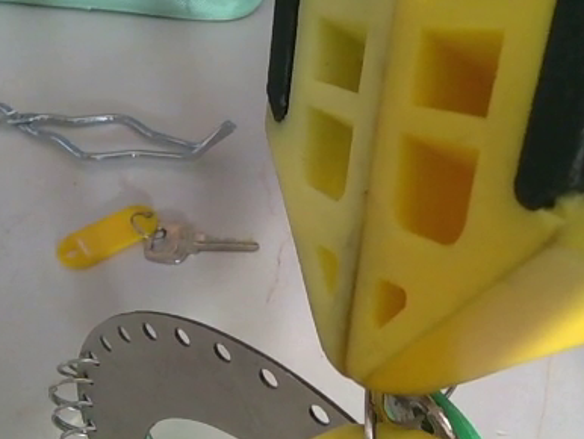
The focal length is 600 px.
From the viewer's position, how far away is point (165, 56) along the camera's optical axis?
405 millimetres

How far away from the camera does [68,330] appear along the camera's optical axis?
26.6 cm

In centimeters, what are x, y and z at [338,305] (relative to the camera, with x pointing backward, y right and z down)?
(-7.4, 0.6, 1.1)

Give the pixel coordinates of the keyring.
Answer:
(189,380)

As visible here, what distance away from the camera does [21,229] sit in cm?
30.3

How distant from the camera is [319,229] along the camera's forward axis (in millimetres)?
76

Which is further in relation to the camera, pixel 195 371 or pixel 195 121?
pixel 195 121

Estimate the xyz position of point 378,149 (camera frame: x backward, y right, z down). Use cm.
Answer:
(-6.6, 1.0, -0.8)

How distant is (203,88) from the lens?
0.383m

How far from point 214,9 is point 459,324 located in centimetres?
40.6

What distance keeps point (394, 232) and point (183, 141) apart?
0.962ft

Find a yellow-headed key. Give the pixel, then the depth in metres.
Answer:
(152, 239), 0.297 metres

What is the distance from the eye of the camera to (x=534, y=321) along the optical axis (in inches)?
2.29

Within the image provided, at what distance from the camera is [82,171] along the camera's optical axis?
331 mm

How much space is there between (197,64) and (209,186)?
113mm

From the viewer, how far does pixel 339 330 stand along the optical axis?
0.074 metres

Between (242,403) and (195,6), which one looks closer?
(242,403)

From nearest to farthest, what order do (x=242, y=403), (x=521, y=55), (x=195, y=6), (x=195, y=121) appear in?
(x=521, y=55) → (x=242, y=403) → (x=195, y=121) → (x=195, y=6)
